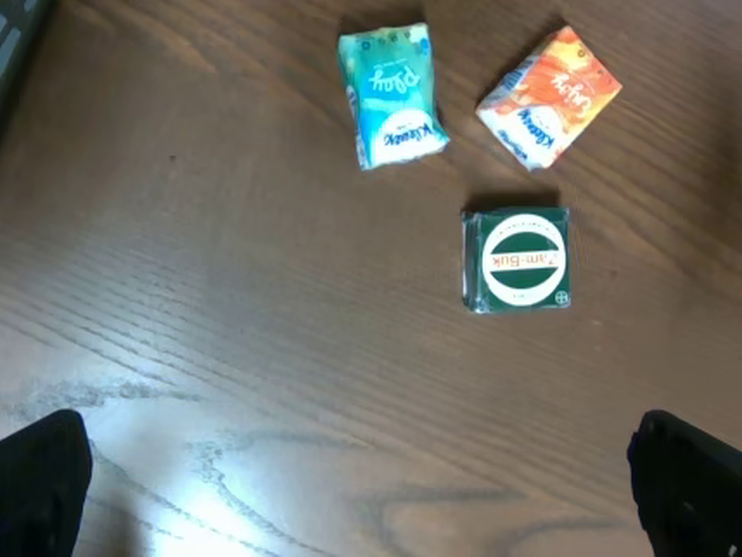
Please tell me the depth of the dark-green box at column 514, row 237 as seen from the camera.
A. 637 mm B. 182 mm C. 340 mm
C
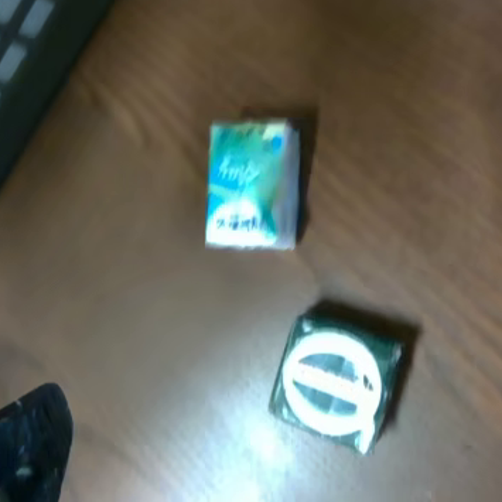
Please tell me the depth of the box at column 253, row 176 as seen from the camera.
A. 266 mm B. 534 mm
A
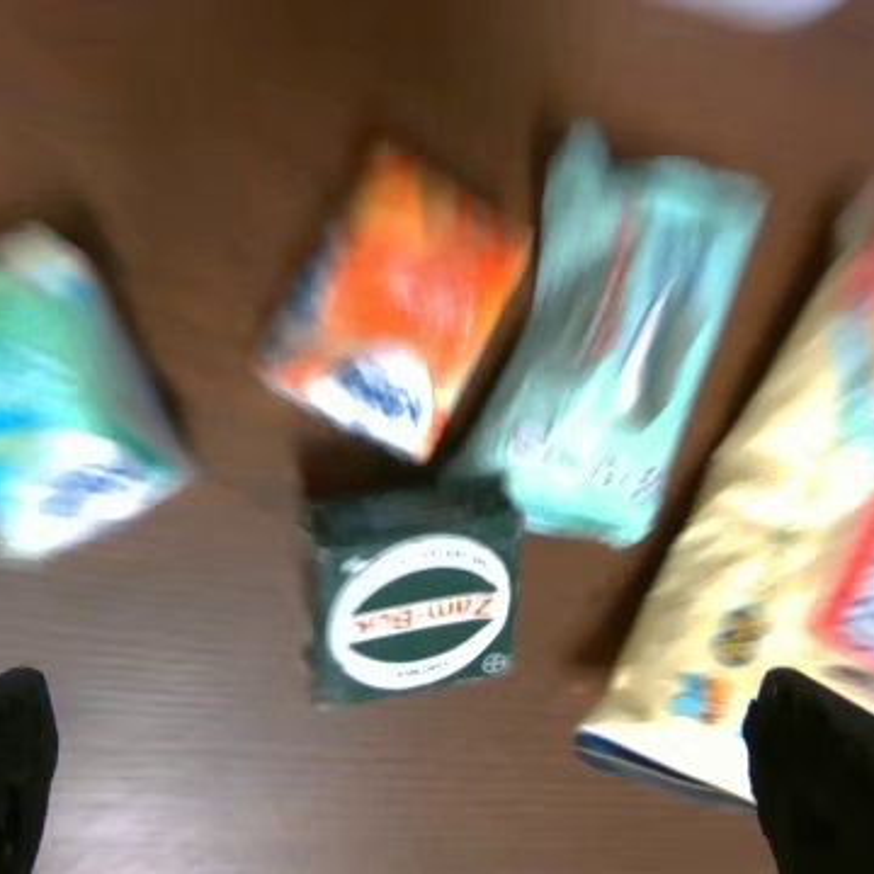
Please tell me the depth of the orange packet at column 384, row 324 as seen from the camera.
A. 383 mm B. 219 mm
B
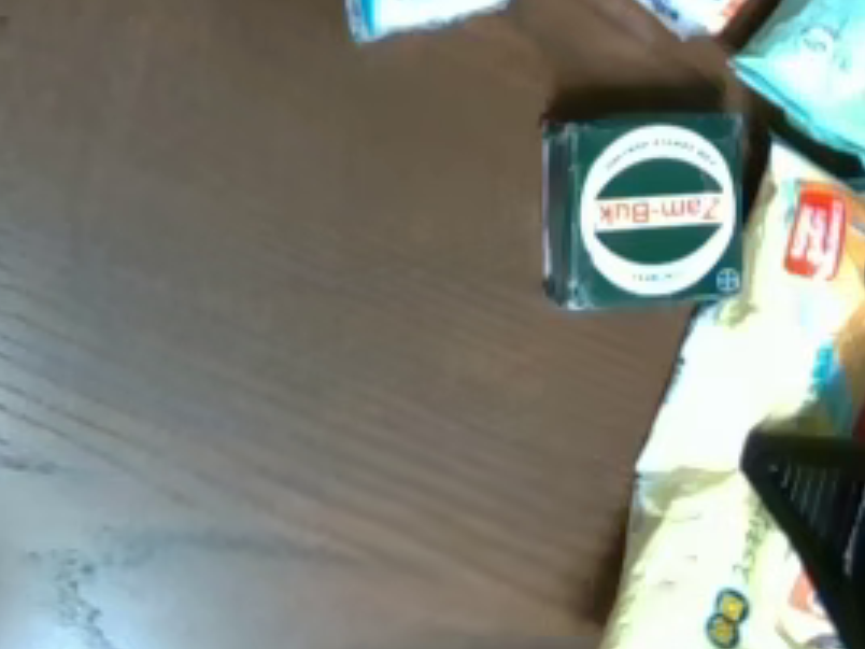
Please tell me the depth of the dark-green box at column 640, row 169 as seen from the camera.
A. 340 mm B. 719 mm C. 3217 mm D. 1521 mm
A
